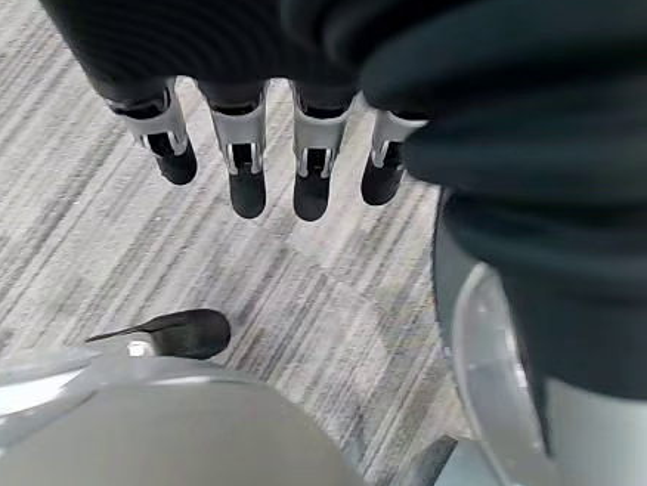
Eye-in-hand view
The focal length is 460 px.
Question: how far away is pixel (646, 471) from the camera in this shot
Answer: 6.6 cm.

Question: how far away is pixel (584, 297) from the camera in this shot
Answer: 5.7 cm.

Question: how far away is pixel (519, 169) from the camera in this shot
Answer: 5.7 cm.

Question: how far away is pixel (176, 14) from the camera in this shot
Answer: 7.4 cm.

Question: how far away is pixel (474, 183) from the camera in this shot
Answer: 6.4 cm.

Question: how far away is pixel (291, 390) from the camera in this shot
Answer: 61.5 cm.

